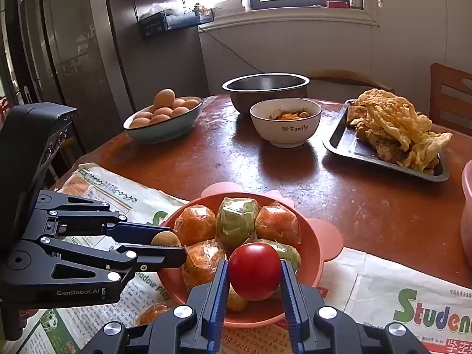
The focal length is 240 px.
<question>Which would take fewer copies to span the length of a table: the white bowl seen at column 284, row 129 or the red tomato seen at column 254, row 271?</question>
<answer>the white bowl</answer>
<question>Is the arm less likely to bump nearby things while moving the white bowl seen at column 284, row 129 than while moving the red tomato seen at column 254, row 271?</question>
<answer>no</answer>
